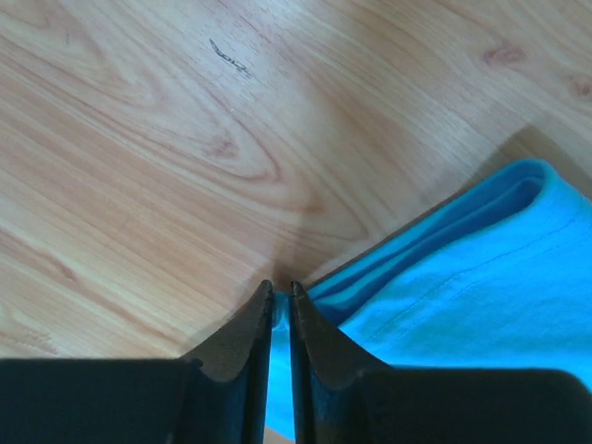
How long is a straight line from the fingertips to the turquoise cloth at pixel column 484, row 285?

I'd put it at 2.8 inches.

